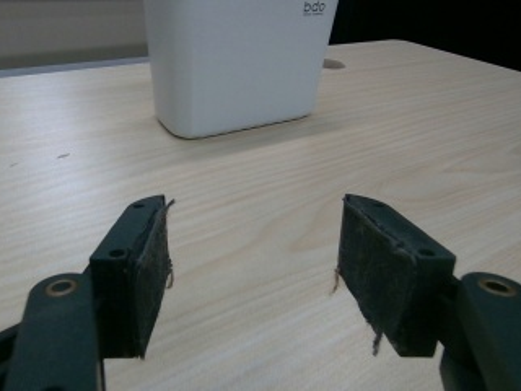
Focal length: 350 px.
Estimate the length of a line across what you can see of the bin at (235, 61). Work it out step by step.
True size ≈ 14.4 cm
Edges: (150, 69), (321, 69)
Size in pixels = 321 - 150 = 171 px
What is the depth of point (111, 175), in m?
0.239
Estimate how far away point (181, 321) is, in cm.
15.2
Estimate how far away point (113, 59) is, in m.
1.589
